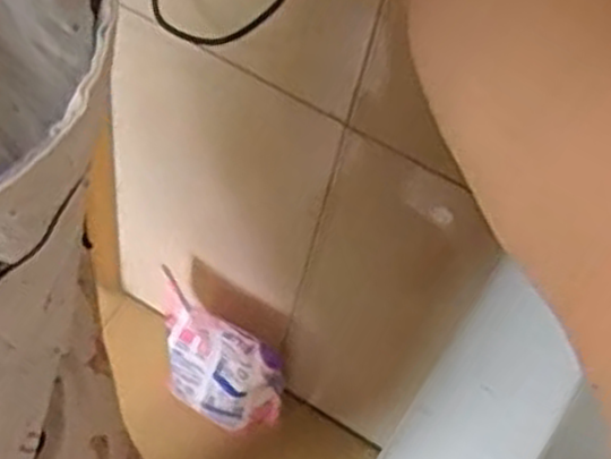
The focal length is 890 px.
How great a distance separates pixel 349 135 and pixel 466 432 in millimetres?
481

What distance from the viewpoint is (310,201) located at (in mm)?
989

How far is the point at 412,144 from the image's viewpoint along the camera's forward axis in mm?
844

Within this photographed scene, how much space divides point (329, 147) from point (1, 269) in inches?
28.14

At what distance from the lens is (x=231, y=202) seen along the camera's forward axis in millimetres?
1073

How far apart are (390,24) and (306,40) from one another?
9.2 centimetres

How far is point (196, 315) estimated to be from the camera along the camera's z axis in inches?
45.78

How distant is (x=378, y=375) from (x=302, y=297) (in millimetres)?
141

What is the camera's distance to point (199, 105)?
98.0 cm

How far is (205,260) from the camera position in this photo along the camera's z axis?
3.892 ft

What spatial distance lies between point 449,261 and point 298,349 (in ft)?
1.102

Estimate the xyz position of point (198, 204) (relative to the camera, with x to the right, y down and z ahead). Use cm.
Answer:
(-13.4, -3.0, 111.5)

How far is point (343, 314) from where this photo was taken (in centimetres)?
109.7

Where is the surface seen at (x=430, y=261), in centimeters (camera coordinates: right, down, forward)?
(12.9, 3.6, 94.9)

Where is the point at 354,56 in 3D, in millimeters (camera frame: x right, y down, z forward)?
(42, -153, 838)

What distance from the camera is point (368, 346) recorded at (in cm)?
110.8

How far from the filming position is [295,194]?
3.265ft

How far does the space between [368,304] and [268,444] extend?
0.325 metres
